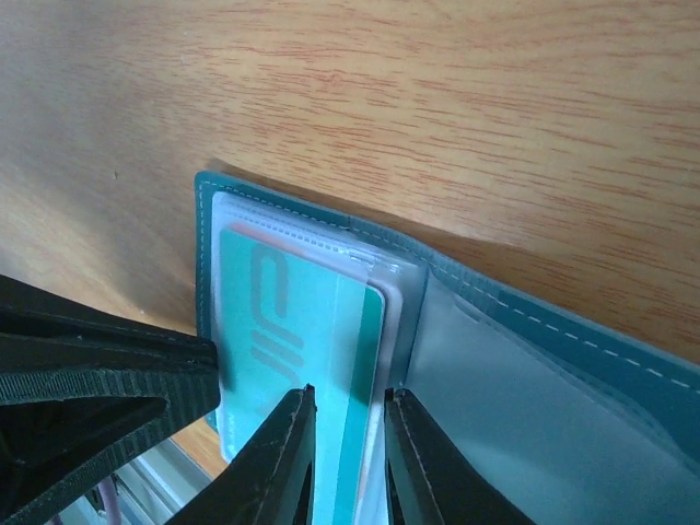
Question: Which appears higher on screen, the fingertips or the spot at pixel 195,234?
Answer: The spot at pixel 195,234

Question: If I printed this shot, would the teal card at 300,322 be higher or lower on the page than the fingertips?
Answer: Higher

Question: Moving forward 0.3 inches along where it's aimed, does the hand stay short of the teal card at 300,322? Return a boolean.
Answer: True

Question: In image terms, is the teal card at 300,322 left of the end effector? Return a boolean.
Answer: True

